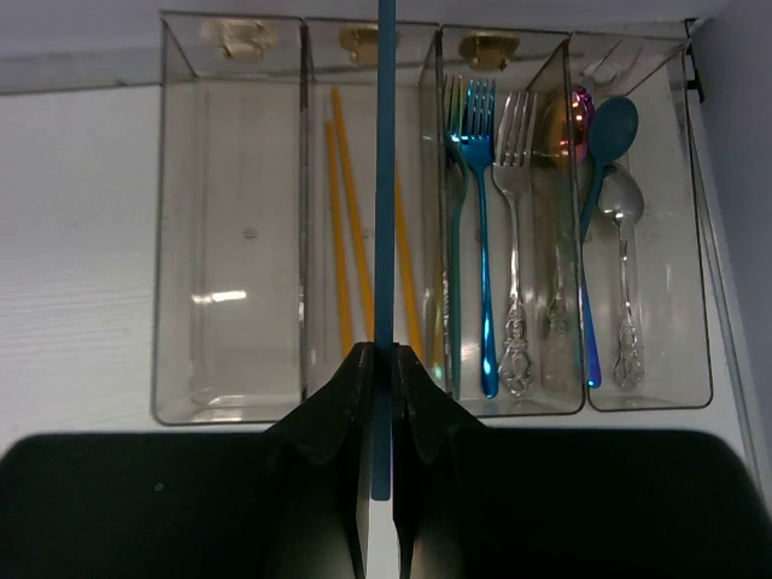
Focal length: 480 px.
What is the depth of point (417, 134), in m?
0.335
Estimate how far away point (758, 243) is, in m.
0.358
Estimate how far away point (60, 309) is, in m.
0.300
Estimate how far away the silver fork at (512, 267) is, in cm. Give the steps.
True span ≈ 20.9 cm
Endpoints: (510, 391), (515, 95)
Span in pixels = √((515 − 510)² + (391 − 95)²) = 296 px
Distance from the camera = focal length × true span / span in pixels = 480 × 20.9 / 296 = 33.9 cm
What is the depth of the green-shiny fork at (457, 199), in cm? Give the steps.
True span ≈ 20.2 cm
Endpoints: (455, 76), (460, 368)
Span in pixels = √((460 − 455)² + (368 − 76)²) = 292 px
Distance from the camera = focal length × true span / span in pixels = 480 × 20.2 / 292 = 33.2 cm
